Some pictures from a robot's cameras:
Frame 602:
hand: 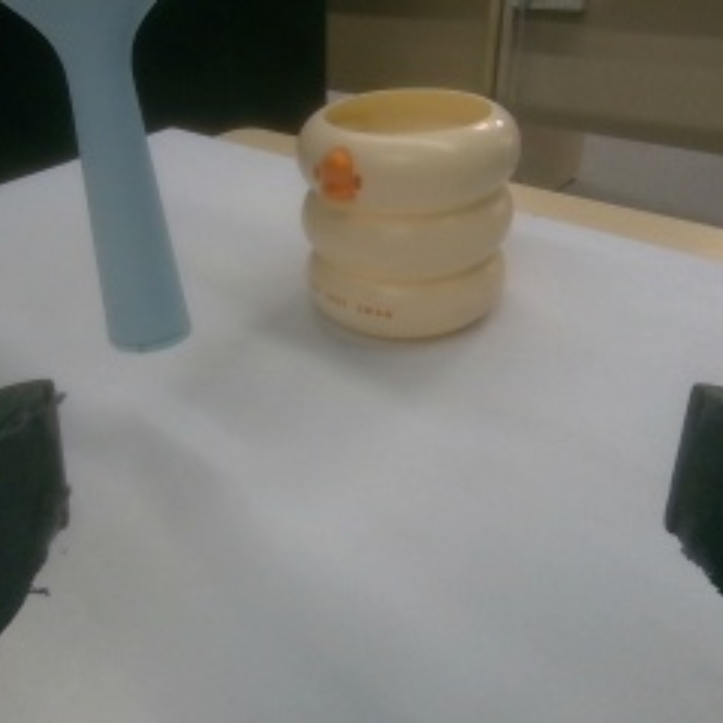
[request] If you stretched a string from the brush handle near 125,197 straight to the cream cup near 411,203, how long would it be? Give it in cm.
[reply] 12.3 cm
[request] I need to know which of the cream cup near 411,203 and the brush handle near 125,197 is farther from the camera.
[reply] the cream cup
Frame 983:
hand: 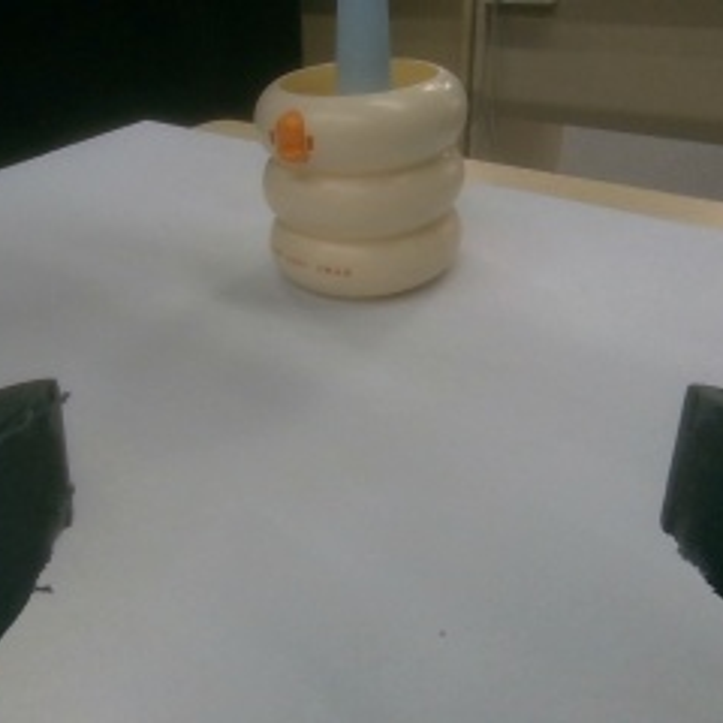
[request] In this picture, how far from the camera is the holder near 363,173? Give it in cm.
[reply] 29.5 cm
